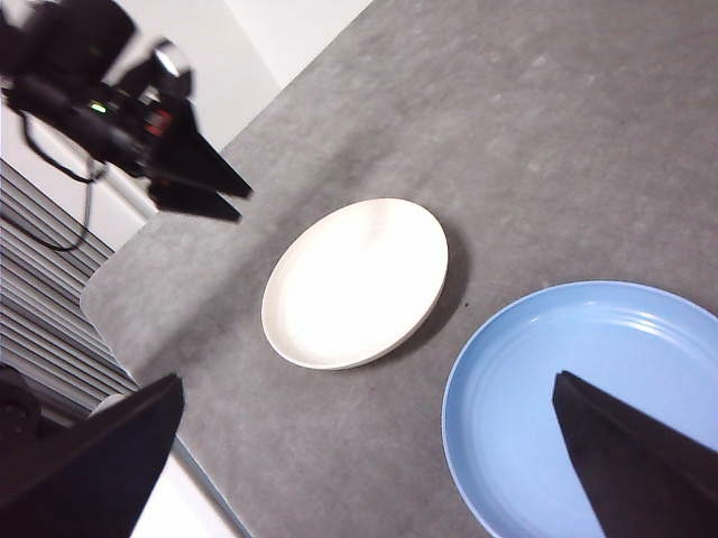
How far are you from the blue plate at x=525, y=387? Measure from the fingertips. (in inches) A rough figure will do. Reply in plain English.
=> From the fingertips, the distance to the blue plate at x=525, y=387 comes to 11in.
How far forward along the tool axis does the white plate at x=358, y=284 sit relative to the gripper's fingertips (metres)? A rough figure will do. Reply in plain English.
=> The forward offset of the white plate at x=358, y=284 from the gripper's fingertips along the approach axis is 0.36m.
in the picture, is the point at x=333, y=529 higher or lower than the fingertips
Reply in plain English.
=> In the picture, the point at x=333, y=529 appears lower than the fingertips.
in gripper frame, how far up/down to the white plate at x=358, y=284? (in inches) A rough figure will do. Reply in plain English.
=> For the arm to point straight at the white plate at x=358, y=284, its up/down shift in the end effector's frame is 5in down.
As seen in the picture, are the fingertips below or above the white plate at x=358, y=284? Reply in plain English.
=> The fingertips appear below the white plate at x=358, y=284 in the picture.
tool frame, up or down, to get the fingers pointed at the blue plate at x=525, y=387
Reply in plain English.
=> In the gripper's own frame, pointing straight at the blue plate at x=525, y=387 requires the gripper to move down.
